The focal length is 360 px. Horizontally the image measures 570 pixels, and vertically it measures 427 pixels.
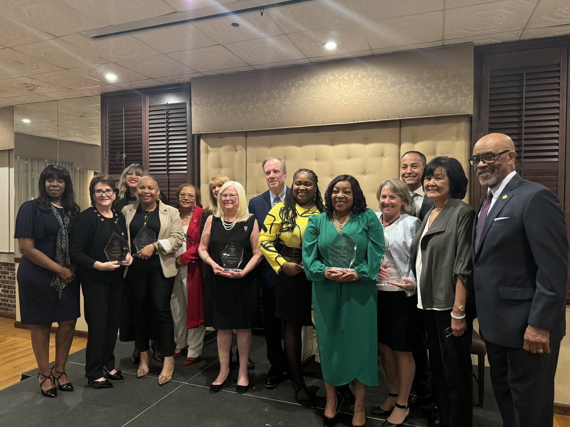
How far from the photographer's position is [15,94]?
4758mm

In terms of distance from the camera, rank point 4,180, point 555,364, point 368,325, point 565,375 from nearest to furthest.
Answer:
point 555,364 < point 368,325 < point 565,375 < point 4,180

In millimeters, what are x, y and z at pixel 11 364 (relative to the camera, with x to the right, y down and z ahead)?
(-3123, 1726, 4109)

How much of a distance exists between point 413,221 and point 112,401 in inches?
92.8

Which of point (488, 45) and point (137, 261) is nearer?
point (137, 261)

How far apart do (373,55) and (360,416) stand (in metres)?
3.02

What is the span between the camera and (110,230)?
262 cm

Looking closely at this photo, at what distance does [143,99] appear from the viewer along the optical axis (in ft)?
14.9

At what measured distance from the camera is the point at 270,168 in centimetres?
284

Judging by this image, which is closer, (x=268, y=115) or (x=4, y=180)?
(x=268, y=115)

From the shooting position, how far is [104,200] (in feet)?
8.55

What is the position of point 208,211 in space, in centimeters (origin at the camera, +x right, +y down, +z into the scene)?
(-61, -1, 288)

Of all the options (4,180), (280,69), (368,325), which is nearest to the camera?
(368,325)

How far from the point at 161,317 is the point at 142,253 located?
0.52 metres

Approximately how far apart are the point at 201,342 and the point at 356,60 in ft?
9.84

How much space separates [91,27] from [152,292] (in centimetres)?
216

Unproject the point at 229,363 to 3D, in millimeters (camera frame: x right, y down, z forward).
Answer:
(-435, 1177, 2830)

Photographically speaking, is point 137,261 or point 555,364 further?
point 137,261

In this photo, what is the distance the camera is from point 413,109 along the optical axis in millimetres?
3334

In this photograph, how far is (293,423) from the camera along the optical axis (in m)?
2.22

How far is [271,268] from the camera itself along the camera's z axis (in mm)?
2688

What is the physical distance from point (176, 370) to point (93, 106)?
152 inches

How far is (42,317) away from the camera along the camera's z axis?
8.23ft
